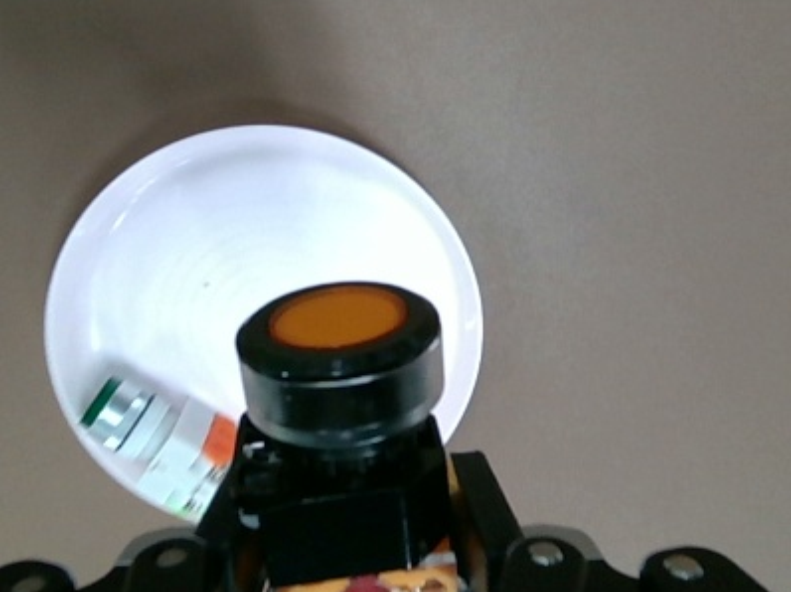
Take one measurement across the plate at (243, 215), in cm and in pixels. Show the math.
Physical size ≈ 18.1 cm
Opposite edges: (47, 354), (465, 251)
Size in the image = sqrt((465 - 47)^2 + (354 - 251)^2) = 431 px
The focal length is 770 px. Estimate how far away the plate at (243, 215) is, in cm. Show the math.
Depth = focal length * physical size / size in the image = 770 * 18.1 / 431 = 32.3 cm
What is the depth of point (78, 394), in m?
0.325
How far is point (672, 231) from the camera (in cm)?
35.4
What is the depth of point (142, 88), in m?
0.318
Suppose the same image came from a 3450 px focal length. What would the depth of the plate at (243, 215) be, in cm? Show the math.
Depth = focal length * physical size / size in the image = 3450 * 18.1 / 431 = 144.9 cm
